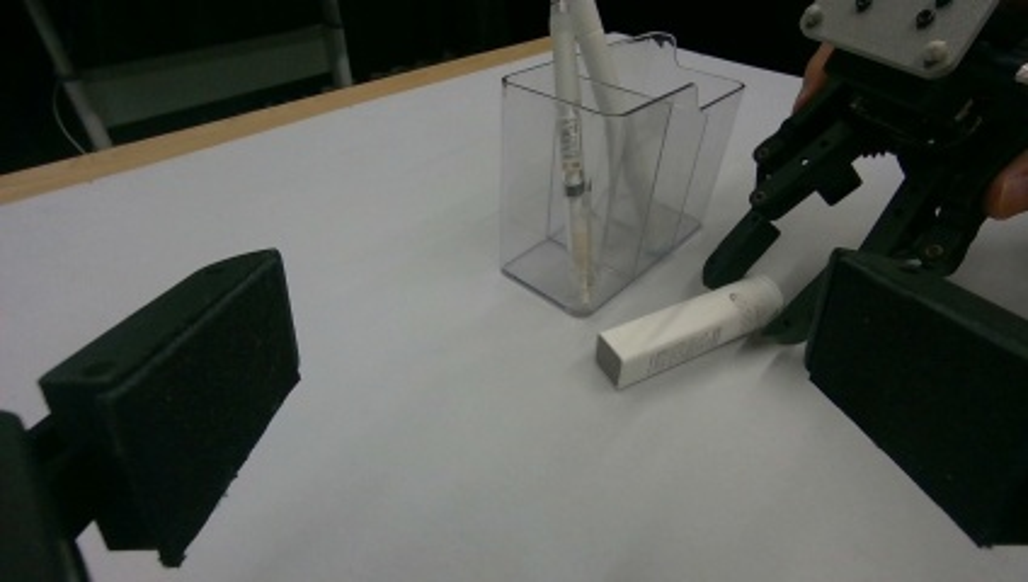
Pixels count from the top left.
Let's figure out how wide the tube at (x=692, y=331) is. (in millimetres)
The tube at (x=692, y=331) is roughly 25 mm across.
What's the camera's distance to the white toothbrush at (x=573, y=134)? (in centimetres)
The white toothbrush at (x=573, y=134) lies at roughly 20.7 cm from the camera.
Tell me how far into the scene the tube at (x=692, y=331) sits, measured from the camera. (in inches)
Looking through the camera, the tube at (x=692, y=331) is about 8.9 in away.
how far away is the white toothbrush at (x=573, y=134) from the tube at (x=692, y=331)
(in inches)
Measured in 3D, the distance from the tube at (x=692, y=331) to the white toothbrush at (x=573, y=134) is 3.8 in.
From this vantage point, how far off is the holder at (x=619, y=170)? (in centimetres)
The depth of the holder at (x=619, y=170) is 21.4 cm.
